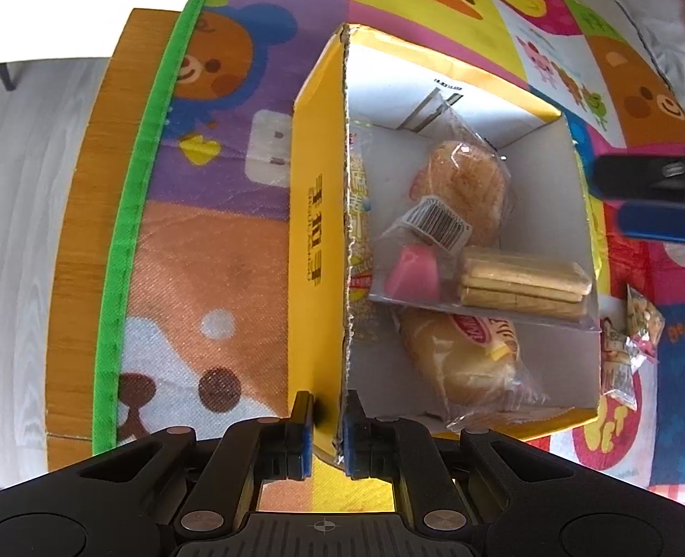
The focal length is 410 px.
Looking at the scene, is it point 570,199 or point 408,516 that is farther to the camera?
point 570,199

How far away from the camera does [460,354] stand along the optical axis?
178 millimetres

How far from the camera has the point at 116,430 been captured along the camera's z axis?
16.4cm

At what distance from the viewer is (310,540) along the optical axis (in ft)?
0.176

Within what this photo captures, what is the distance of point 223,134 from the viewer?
8.30 inches

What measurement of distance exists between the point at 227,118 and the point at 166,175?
0.160 ft

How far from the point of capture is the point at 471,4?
34.9cm

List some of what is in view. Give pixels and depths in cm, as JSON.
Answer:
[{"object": "wafer pack", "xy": [522, 282], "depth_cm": 18.2}, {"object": "yellow box", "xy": [316, 246], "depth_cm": 15.6}]

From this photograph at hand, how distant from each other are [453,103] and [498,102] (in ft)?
0.090

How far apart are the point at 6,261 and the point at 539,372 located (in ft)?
2.544

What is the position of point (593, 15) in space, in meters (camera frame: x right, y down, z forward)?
(0.395, -0.415, 0.455)

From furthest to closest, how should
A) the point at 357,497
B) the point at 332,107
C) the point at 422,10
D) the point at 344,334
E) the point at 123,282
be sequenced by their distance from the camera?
the point at 422,10 > the point at 357,497 > the point at 123,282 > the point at 332,107 > the point at 344,334

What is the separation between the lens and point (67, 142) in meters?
0.616

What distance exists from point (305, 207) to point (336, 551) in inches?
5.44

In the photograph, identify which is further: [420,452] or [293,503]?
[293,503]

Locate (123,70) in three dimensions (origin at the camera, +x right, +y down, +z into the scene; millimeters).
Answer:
(-127, -126, 198)

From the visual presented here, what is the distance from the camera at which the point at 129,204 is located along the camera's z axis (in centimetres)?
18.6

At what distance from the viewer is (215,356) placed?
191 mm
